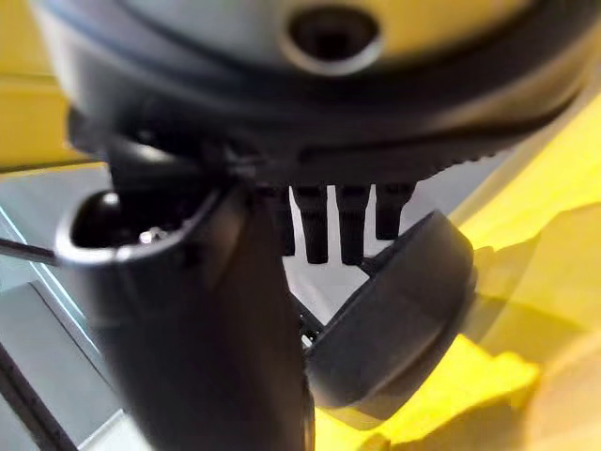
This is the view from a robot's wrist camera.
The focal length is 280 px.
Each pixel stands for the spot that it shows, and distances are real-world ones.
A straight line from the point at 292,396 to the point at 218,370 would be twenty-eight millimetres long.
From the lens, the point at 292,396 is about seventy-six millimetres away.
The distance from the camera to the point at 186,23 comes out to forty-two millimetres.
The point at 555,313 appears at a camera distance of eighty-four millimetres.
In camera coordinates, the point at 83,126 has a depth of fifty-seven millimetres.
